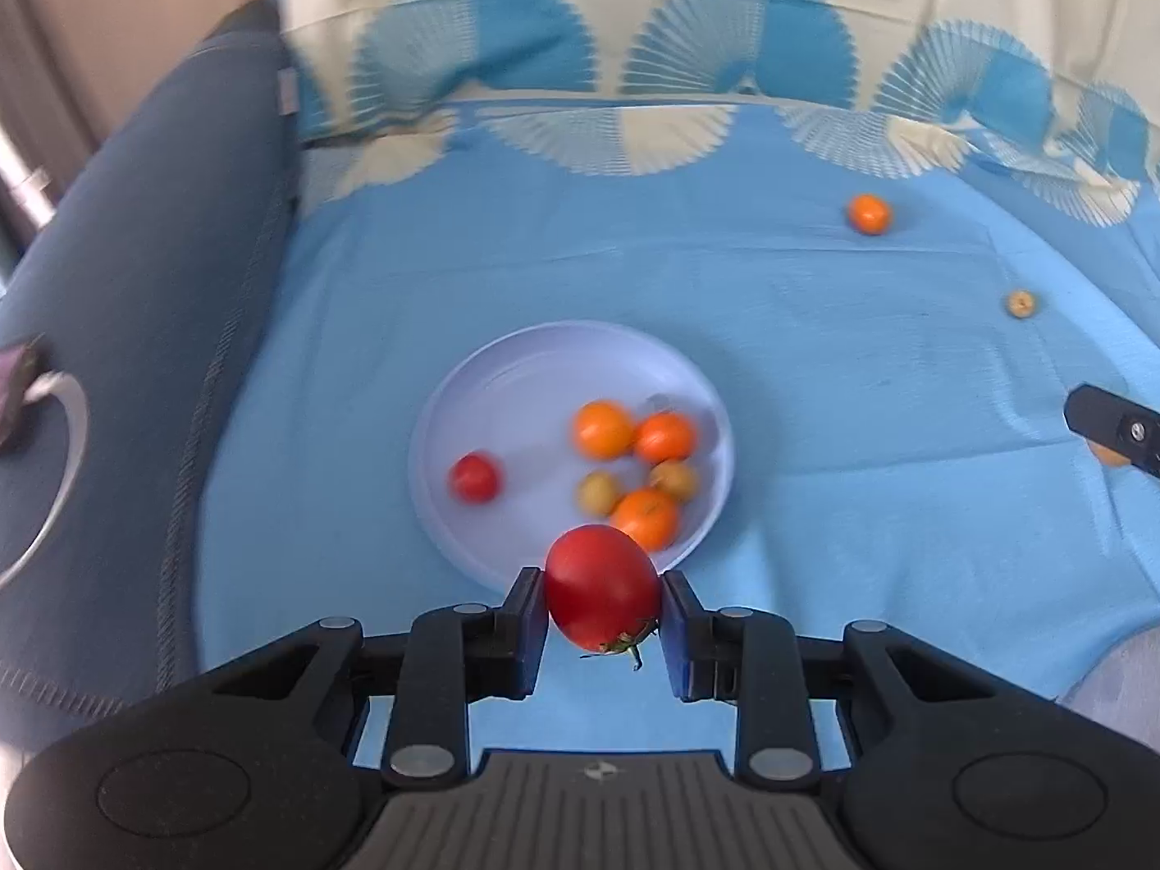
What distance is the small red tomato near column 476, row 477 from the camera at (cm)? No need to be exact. 36 centimetres
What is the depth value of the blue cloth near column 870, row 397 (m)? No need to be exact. 0.42 metres
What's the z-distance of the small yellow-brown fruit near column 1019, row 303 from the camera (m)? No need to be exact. 0.45 metres
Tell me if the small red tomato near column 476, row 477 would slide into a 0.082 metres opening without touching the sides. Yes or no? Yes
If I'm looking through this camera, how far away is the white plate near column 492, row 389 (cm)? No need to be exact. 41 centimetres
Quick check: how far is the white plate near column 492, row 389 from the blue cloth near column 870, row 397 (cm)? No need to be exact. 27 centimetres
